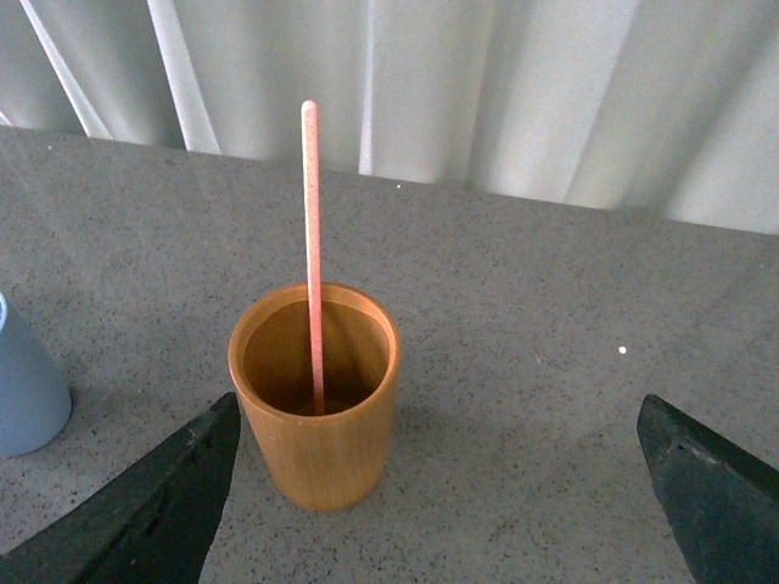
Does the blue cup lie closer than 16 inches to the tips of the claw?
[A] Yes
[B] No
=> A
